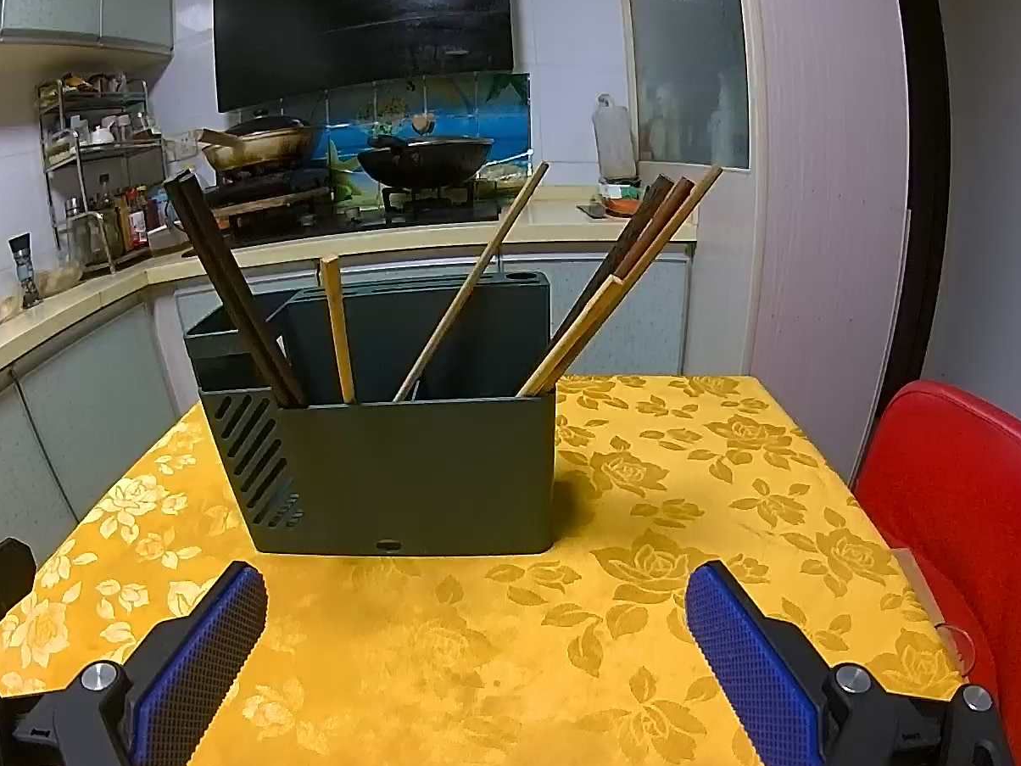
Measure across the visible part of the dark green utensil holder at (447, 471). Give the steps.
Real size ≈ 17.4 cm
Edges: (365, 284), (379, 555)
Apparent size = sqrt((379 - 365)^2 + (555 - 284)^2) = 271 px
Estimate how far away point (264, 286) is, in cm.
101.0
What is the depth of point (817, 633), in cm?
24.0
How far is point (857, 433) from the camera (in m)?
0.800
